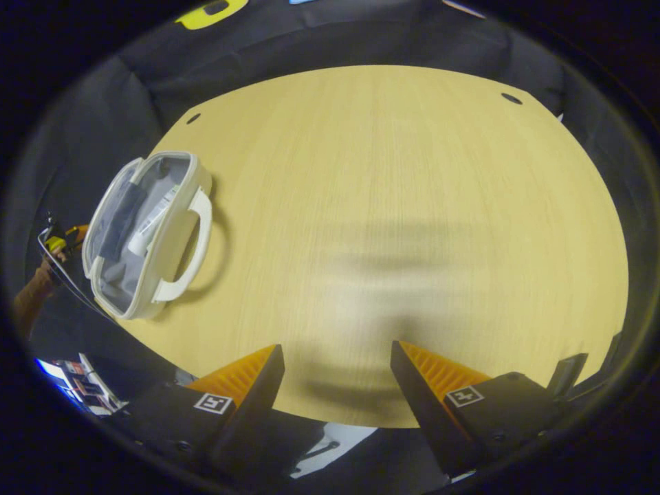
Distance between the wooden table at (415, 227) and point (314, 163) please
I need it in cm.
Answer:
~15.2 cm
Verify: the wooden table at (415, 227) has smaller depth from the camera than point (171, 147).
Answer:
yes
Where along the depth axis is point (478, 194), counting from the camera in cm?
Answer:
~19.6 cm
Measure the straight-line distance from point (382, 298) to point (324, 273). I need it in cm.
Answer:
~6.1 cm
distance from camera to point (314, 163) in cm?
Answer:
~25.9 cm
Estimate the camera's range to point (208, 367). I need it in cm.
Answer:
~20.5 cm
Please estimate how far point (478, 194) lies from point (171, 147). I need it in cm.
Answer:
~69.4 cm
Please report the distance between the lens and point (324, 273). I need it in cm.
Answer:
~21.1 cm
